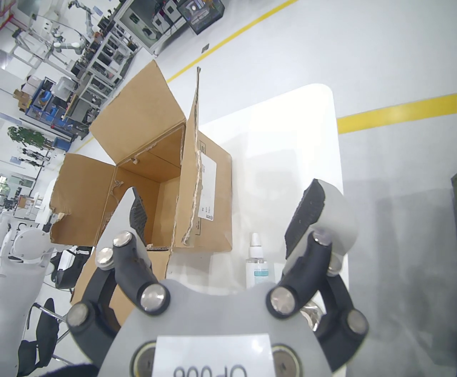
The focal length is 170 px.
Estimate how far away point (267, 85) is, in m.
1.272
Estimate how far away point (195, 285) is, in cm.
39.9
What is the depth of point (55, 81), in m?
4.134
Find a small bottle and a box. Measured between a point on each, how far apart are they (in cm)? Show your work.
Small bottle: pixel (256, 265), depth ≈ 29.4 cm
Box: pixel (161, 153), depth ≈ 43.7 cm
Offset in the image plane ≈ 30.5 cm
Depth offset = 43.7 - 29.4 = 14.3 cm
Distance = √(offset in the image plane² + depth offset²) = √(30.5² + 14.3²) = 33.7 cm
